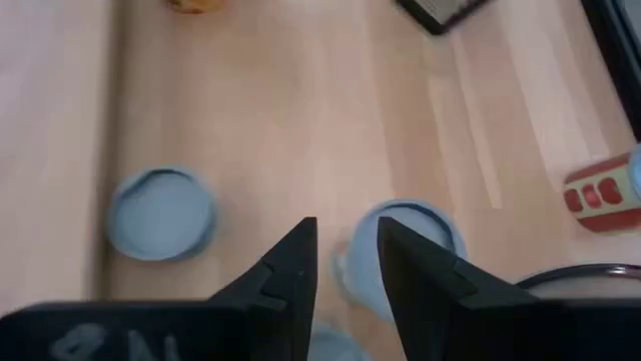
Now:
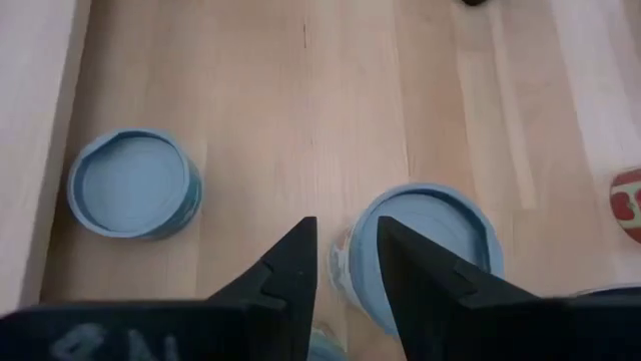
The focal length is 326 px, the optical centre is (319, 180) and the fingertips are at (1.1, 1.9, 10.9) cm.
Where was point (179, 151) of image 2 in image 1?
[198, 184]
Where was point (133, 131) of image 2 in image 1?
[159, 169]
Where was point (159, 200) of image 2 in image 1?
[185, 226]
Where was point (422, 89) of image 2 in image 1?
[399, 115]
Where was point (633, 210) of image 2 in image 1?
[581, 203]
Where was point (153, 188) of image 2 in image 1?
[180, 216]
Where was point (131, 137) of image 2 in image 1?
[158, 174]
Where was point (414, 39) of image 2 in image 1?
[390, 70]
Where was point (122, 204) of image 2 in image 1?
[155, 231]
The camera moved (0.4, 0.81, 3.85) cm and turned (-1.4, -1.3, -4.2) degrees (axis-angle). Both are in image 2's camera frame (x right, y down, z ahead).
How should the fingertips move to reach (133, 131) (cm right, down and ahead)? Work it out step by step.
In image 1: (159, 169)
Lens distortion: small
With the camera's turn undone = (159, 169) rotated by (1.4, 1.3, 4.2) degrees = (169, 150)
Parallax in x = 169 - 133 = 36 px
Pixels from centre = 169 - 319 = -150 px
Depth = (focal length * move right - pixels from centre * move ahead) / parallax = (326 * 0.4 - (-150) * 3.85) / 36 = (130.4 - (-577.5)) / 36 = 707.9 / 36 = 19.7 cm
Right of the camera = (x - centre x) * depth / focal length = (133 - 319) * 19.7 / 326 = -11.2 cm
Down from the camera = (y - centre y) * depth / focal length = (131 - 180) * 19.7 / 326 = -3.0 cm
From the fingertips = (right, down, depth) - fingertips = (-11.2, -3.0, 19.7) - (1.1, 1.9, 10.9) = (-12.3, -4.9, 8.8) cm
If I closed now, would that point be between the fingertips? no
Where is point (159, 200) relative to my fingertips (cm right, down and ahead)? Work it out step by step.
In image 1: (185, 226)
Lens distortion: small
With the camera's turn undone = (185, 226) rotated by (1.4, 1.3, 4.2) degrees = (191, 208)
Parallax in x = 191 - 159 = 32 px
Pixels from centre = 191 - 319 = -128 px
Depth = (focal length * move right - pixels from centre * move ahead) / parallax = (326 * 0.4 - (-128) * 3.85) / 32 = (130.4 - (-492.8)) / 32 = 623.2 / 32 = 19.5 cm
Right of the camera = (x - centre x) * depth / focal length = (159 - 319) * 19.5 / 326 = -9.6 cm
Down from the camera = (y - centre y) * depth / focal length = (200 - 180) * 19.5 / 326 = 1.2 cm
From the fingertips = (right, down, depth) - fingertips = (-9.6, 1.2, 19.5) - (1.1, 1.9, 10.9) = (-10.7, -0.7, 8.6) cm
If I closed now, would that point be between the fingertips? no
